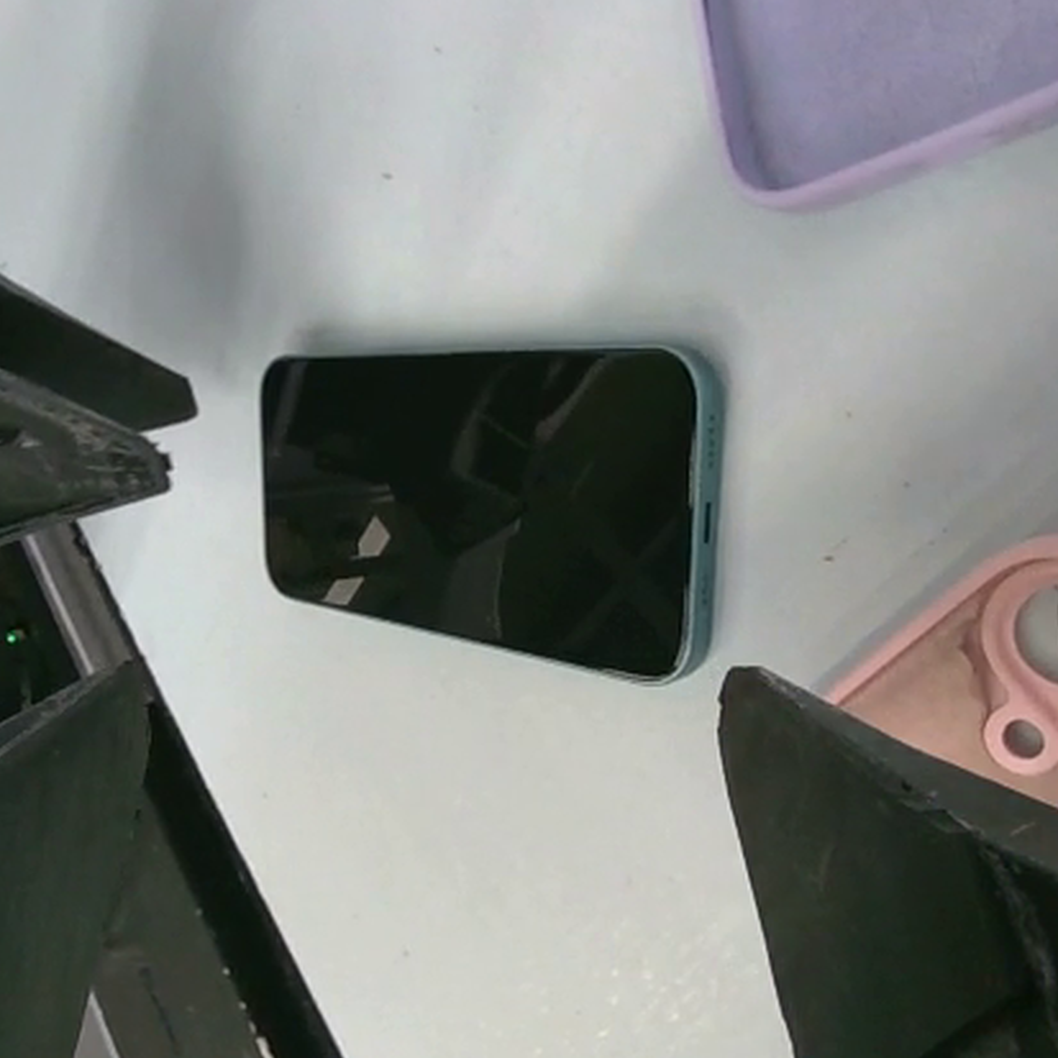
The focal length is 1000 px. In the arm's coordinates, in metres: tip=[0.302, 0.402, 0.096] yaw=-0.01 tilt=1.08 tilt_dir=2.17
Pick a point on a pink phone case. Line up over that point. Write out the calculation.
Pink phone case: at (951, 680)
Where the gripper would land: (719, 604)
Gap right in the image ≈ 0.045 m
Gap up in the image ≈ -0.010 m
Image right, in the arm's axes = (cos(yaw), sin(yaw)) = (cos(-0.01), sin(-0.01)) = (1.000, -0.010)
Image up, in the arm's axes = (-sin(yaw), cos(yaw)) = (0.010, 1.000)
Move = gap right · image right + gap up · image up = 0.045 · (1.000, -0.010) + (-0.010) · (0.010, 1.000) = (0.045, -0.010) m
Goal = tip + move = (0.302, 0.402) + (0.045, -0.010) = (0.347, 0.392) m
Distance to move = √(0.045² + (-0.010)²) = 0.046 m
Lined up before moving (within 0.02 m)? 0.046 ≥ 0.02, so no
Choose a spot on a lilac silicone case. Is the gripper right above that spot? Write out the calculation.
Lilac silicone case: at (872, 65)
Where the gripper would land: (719, 604)
Gap right in the image ≈ 0.029 m
Gap up in the image ≈ 0.096 m
Image right, in the arm's axes = (cos(yaw), sin(yaw)) = (cos(-0.01), sin(-0.01)) = (1.000, -0.010)
Image up, in the arm's axes = (-sin(yaw), cos(yaw)) = (0.010, 1.000)
Move = gap right · image right + gap up · image up = 0.029 · (1.000, -0.010) + 0.096 · (0.010, 1.000) = (0.030, 0.096) m
Goal = tip + move = (0.302, 0.402) + (0.030, 0.096) = (0.332, 0.498) m
Distance to move = √(0.030² + 0.096²) = 0.101 m
Lined up (within 0.02 m)? 0.101 ≥ 0.02, so no
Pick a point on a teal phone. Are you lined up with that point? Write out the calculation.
Teal phone: at (518, 500)
Where the gripper would land: (719, 604)
Gap right in the image ≈ -0.051 m
Gap up in the image ≈ 0.019 m
Image right, in the arm's axes = (cos(yaw), sin(yaw)) = (cos(-0.01), sin(-0.01)) = (1.000, -0.010)
Image up, in the arm's axes = (-sin(yaw), cos(yaw)) = (0.010, 1.000)
Move = gap right · image right + gap up · image up = -0.051 · (1.000, -0.010) + 0.019 · (0.010, 1.000) = (-0.051, 0.020) m
Goal = tip + move = (0.302, 0.402) + (-0.051, 0.020) = (0.251, 0.422) m
Distance to move = √((-0.051)² + 0.020²) = 0.055 m
Lined up (within 0.02 m)? 0.055 ≥ 0.02, so no
